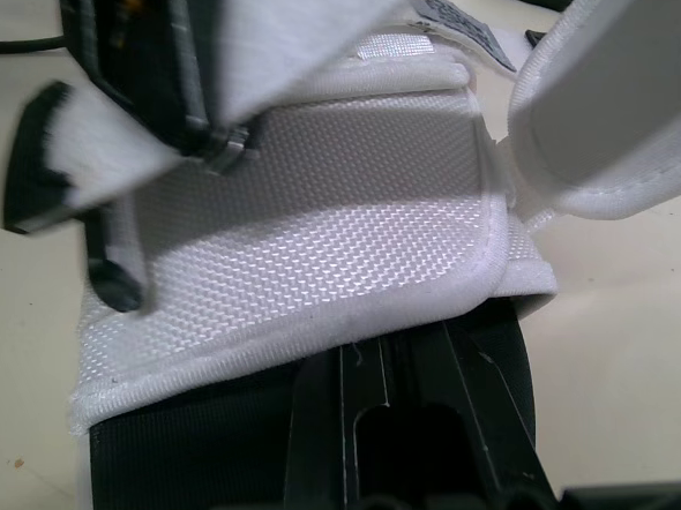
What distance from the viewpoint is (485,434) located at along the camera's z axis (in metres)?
0.056

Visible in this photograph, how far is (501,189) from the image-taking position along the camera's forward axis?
0.309 feet

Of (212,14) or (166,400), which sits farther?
(166,400)

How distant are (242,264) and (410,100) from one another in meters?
0.053

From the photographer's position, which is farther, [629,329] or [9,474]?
[629,329]

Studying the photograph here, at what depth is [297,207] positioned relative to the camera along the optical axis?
3.27 inches

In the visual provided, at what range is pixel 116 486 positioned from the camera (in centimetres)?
7.6

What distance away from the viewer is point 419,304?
0.071 metres

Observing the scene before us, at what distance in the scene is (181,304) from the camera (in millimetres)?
78

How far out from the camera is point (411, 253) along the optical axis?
0.076 metres

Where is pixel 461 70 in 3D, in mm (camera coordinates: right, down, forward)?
(29, -44, 108)

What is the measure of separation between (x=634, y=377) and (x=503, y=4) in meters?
0.282

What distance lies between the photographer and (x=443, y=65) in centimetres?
10.6

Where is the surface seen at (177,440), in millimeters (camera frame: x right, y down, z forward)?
(-29, 33, 79)

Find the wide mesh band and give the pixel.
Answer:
[338,190]

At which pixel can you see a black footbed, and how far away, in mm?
(188, 444), 78 mm

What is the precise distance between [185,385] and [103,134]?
0.040 m

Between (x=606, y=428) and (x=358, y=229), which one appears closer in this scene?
(x=358, y=229)
